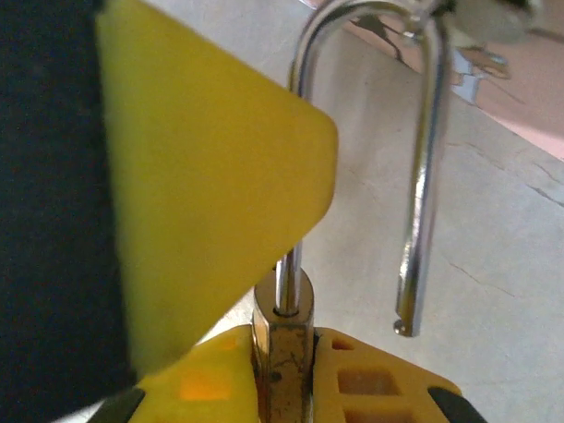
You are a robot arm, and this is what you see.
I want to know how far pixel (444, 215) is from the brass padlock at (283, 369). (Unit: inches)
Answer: Roughly 2.3 inches.
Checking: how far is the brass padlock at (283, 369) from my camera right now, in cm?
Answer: The brass padlock at (283, 369) sits about 7.3 centimetres away.
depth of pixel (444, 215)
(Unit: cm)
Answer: Pixel (444, 215) sits about 9.9 centimetres away.
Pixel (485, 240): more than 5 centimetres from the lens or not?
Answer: Yes
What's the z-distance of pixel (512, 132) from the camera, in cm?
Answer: Maybe 9.3 centimetres.
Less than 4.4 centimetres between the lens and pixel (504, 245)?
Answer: No
